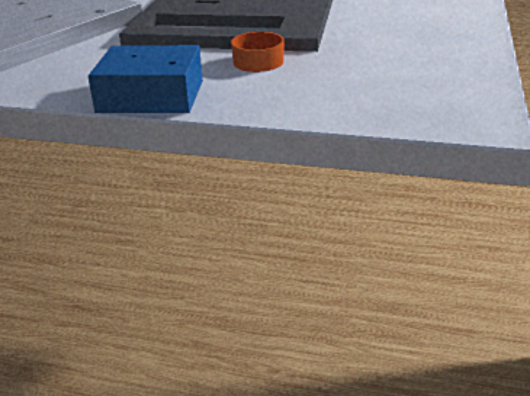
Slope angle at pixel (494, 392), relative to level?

0°.

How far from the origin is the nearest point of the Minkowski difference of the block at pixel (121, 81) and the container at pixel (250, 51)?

4 cm.

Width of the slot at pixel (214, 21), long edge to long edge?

4 cm.

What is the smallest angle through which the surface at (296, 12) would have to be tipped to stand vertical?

90°.

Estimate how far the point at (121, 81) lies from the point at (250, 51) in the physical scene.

12 cm.

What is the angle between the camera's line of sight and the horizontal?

34°.

